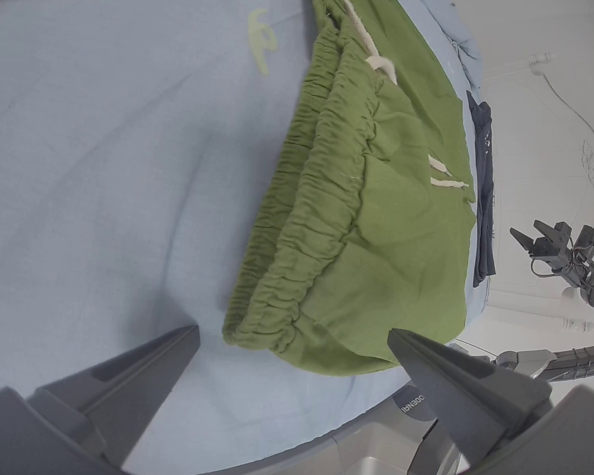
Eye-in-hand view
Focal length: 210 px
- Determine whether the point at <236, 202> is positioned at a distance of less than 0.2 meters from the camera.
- Yes
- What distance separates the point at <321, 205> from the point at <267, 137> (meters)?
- 0.048 meters
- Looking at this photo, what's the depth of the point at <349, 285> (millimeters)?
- 95 millimeters
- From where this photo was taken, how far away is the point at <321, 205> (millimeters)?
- 83 millimeters
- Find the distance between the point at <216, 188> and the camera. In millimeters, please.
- 86 millimeters
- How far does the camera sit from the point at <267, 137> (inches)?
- 3.9 inches
